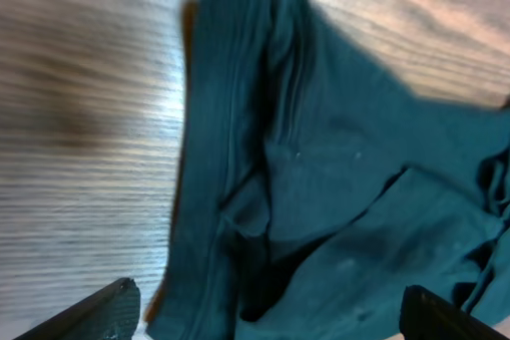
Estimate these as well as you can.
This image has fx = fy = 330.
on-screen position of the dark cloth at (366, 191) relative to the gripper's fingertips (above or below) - Above
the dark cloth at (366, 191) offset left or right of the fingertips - Right by 5.0 cm
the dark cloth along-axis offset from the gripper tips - 8.0 cm
